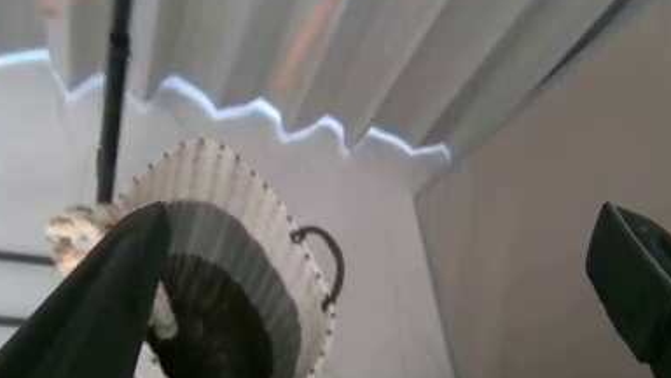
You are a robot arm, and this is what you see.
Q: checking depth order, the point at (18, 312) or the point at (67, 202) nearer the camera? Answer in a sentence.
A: Pretty sure it's the point at (18, 312).
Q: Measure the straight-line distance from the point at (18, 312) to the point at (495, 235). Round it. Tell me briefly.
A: Roughly 4 ft.
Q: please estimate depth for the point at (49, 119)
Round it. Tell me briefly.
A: Close to 5 ft.
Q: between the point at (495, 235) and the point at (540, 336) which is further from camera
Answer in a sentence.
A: I'd go with the point at (495, 235).
